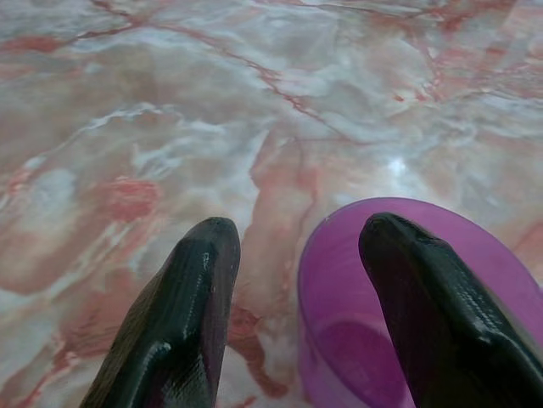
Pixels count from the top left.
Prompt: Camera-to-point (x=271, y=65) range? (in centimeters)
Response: 36.1 centimetres.

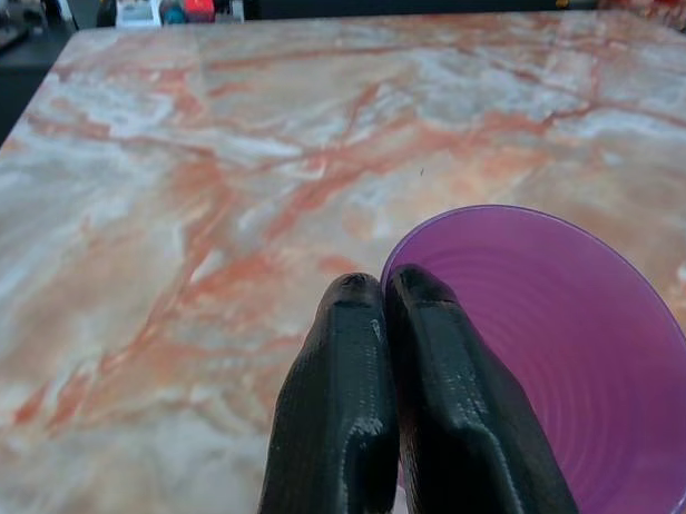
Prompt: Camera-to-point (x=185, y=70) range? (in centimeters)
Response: 51.8 centimetres.

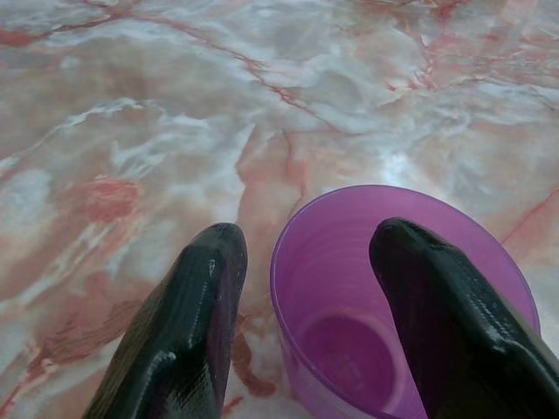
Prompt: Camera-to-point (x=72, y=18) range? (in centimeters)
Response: 40.2 centimetres.

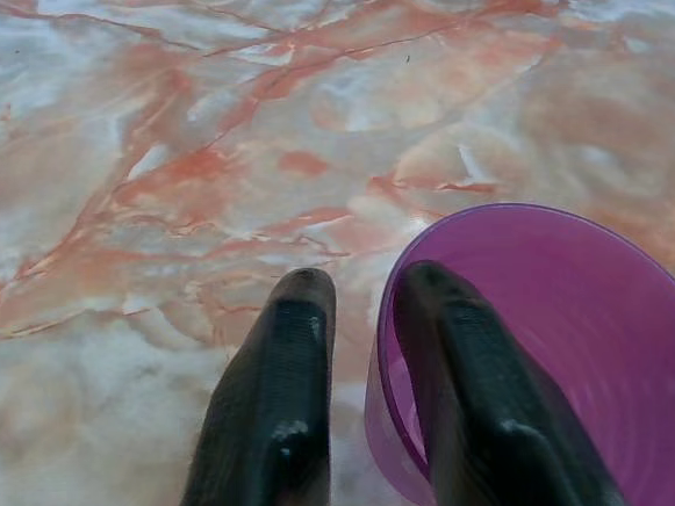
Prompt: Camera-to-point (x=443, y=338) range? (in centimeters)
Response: 7.1 centimetres.

